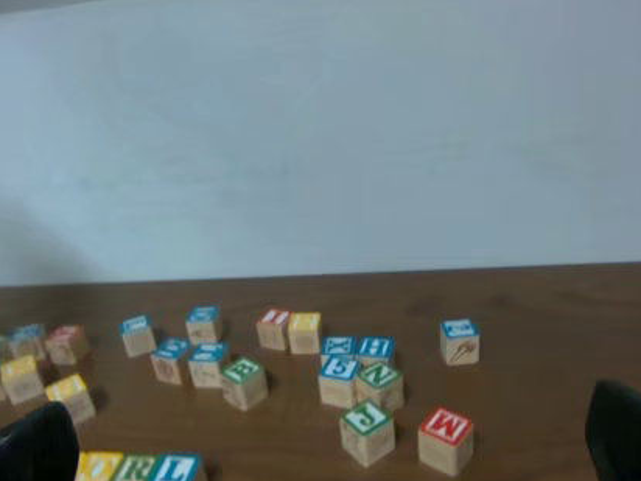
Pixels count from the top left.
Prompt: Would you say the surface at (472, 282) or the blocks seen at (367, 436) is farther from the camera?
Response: The surface at (472, 282) is further away.

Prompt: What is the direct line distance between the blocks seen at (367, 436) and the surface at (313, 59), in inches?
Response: Close to 15.7 inches.

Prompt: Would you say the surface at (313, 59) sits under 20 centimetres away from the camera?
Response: no

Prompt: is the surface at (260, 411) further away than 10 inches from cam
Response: yes

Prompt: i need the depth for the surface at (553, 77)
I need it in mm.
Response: The depth is 539 millimetres.

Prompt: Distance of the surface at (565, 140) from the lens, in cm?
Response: 56.2 centimetres or so.

